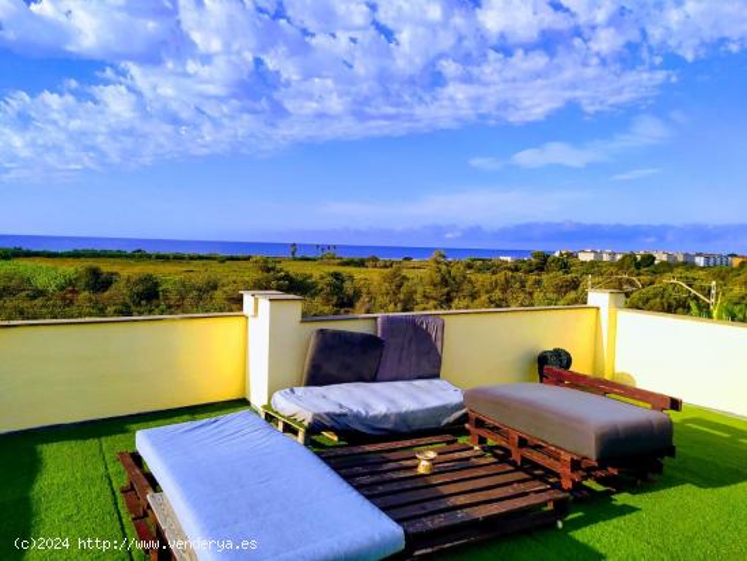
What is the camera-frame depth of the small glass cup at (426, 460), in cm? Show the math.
Edges: (426, 450), (426, 474)
Real size across the line of sight ≈ 15.8 cm
Apparent size = 474 - 450 = 24 px
Focal length ≈ 530 px
Distance = focal length · real size / apparent size = 530 · 15.8 / 24 = 348.9 cm
